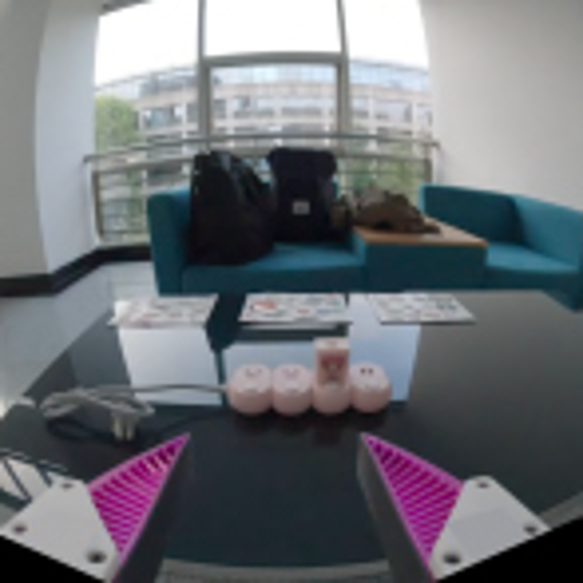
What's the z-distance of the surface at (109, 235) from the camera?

Approximately 318.9 centimetres.

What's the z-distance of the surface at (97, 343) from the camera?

Approximately 56.2 centimetres.

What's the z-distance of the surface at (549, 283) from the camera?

Approximately 111.8 centimetres.

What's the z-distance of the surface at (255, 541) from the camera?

Approximately 23.2 centimetres.

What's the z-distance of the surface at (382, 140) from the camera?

Approximately 289.4 centimetres.

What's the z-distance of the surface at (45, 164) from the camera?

Approximately 217.1 centimetres.

